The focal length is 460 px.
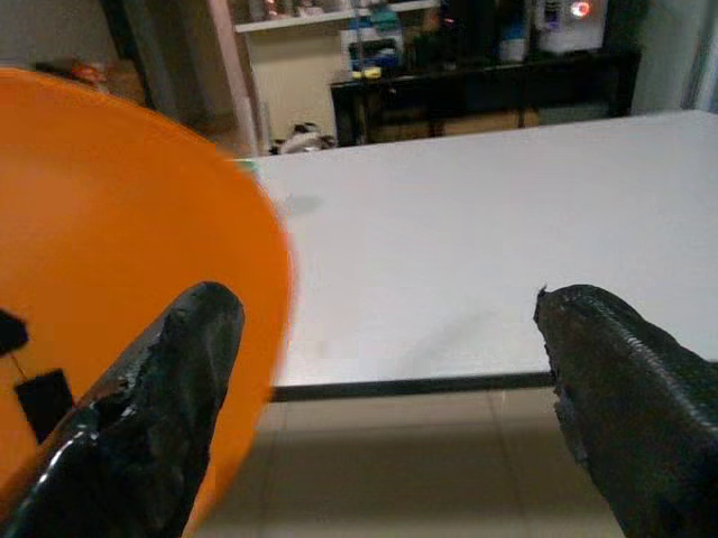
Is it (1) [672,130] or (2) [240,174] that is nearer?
(2) [240,174]

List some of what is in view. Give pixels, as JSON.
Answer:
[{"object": "plate", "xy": [123, 258]}]

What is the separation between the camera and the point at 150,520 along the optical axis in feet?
0.208

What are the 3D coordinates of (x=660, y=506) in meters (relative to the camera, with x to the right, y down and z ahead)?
(0.044, 0.035, 0.066)

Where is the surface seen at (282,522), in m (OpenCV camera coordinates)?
(-0.145, 0.504, 0.887)

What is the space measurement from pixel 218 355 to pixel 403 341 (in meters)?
0.259

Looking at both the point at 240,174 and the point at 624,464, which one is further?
the point at 240,174

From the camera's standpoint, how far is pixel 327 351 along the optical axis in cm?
33.5

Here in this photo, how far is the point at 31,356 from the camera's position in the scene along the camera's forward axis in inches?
6.63

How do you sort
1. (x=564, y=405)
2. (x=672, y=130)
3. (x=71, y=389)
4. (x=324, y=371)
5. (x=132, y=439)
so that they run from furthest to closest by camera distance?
(x=672, y=130), (x=324, y=371), (x=71, y=389), (x=564, y=405), (x=132, y=439)

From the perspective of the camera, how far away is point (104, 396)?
0.200 ft

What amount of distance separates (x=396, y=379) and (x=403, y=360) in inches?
0.77

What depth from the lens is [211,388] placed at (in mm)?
80

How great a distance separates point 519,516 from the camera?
33.70 inches

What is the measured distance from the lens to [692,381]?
0.064 metres

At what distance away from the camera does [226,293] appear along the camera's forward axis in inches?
3.72
